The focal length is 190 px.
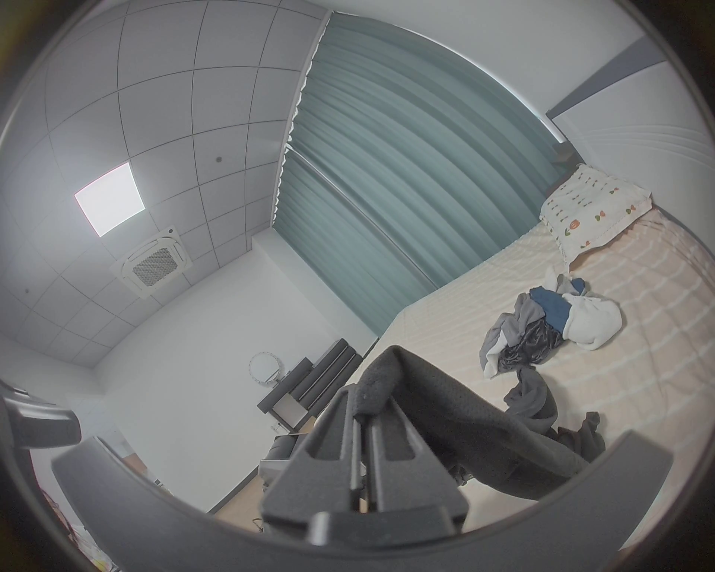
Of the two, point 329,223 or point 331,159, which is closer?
point 331,159

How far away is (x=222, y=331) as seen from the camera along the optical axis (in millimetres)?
2722

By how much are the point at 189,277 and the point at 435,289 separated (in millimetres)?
3672

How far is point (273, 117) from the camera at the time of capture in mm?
1652

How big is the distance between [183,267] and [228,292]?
0.90m

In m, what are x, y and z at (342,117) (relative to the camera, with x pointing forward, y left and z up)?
(1.533, 0.143, 1.667)

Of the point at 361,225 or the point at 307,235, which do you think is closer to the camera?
the point at 361,225

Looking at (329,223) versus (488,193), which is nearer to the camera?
(488,193)

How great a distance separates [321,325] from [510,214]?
305.4 cm

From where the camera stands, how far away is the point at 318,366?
278.2cm

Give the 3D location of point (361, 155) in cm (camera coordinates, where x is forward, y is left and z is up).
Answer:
(169.9, -4.6, 128.8)

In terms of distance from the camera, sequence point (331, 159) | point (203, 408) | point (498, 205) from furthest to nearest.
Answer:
point (203, 408) → point (331, 159) → point (498, 205)

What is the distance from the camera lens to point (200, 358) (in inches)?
94.95

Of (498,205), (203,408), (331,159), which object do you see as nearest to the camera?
(498,205)

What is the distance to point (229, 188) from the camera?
2025 millimetres

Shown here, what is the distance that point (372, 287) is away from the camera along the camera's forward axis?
8.941 ft

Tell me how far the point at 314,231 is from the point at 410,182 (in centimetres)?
164.0

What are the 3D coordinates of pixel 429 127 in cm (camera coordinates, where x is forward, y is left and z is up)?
(121.3, -57.9, 126.0)

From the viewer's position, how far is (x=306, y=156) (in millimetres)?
2080

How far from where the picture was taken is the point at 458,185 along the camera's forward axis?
4.496ft

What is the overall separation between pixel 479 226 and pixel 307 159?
6.799 ft

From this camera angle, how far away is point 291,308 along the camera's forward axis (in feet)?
10.96

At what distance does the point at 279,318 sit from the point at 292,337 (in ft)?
1.32
